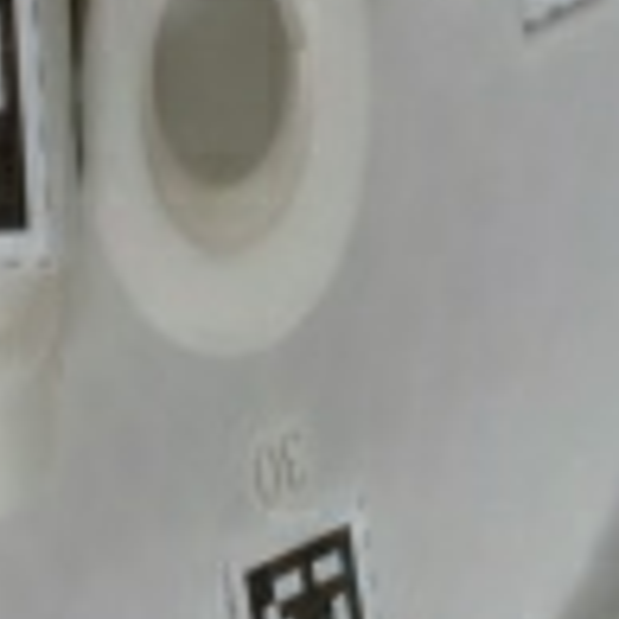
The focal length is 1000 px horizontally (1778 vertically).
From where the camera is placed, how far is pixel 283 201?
0.498 feet

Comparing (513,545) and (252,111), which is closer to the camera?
(252,111)

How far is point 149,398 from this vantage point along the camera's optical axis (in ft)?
0.582

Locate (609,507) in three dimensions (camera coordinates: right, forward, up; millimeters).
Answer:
(54, 191, -20)

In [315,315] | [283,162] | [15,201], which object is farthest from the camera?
[315,315]

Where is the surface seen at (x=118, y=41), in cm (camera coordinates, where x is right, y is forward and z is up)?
(-2.7, 14.4, 2.2)

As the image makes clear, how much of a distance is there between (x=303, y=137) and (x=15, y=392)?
4.9 cm

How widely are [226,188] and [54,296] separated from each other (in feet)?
0.096

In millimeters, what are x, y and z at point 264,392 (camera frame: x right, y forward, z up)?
(-8, 180, -8)

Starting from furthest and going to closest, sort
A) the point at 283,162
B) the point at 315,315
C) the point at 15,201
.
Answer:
the point at 315,315
the point at 283,162
the point at 15,201

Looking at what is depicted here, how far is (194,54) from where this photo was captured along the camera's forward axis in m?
0.169

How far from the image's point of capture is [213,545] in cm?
18.2

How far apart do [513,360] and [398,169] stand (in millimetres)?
29

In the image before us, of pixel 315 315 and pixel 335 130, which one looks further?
pixel 315 315

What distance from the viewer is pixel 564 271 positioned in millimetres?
185

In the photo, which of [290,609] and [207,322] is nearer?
[207,322]

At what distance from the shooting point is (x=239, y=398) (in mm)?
179

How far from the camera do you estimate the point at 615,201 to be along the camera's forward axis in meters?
0.185

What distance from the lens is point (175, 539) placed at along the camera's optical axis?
0.595ft

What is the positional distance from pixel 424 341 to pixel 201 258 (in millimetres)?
49

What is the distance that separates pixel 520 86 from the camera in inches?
7.06

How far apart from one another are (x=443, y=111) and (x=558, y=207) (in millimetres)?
23
